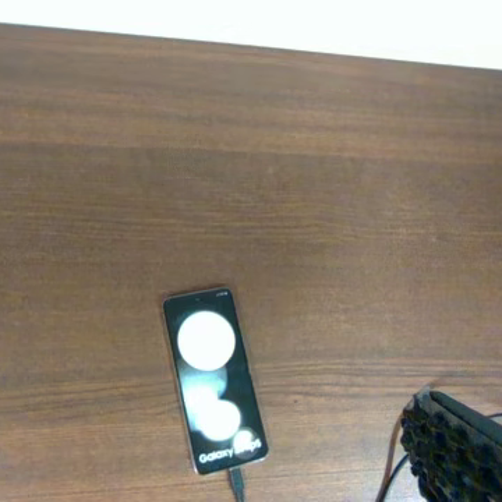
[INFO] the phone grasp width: 6.9 centimetres
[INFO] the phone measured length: 16.6 centimetres
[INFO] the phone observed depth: 42.5 centimetres
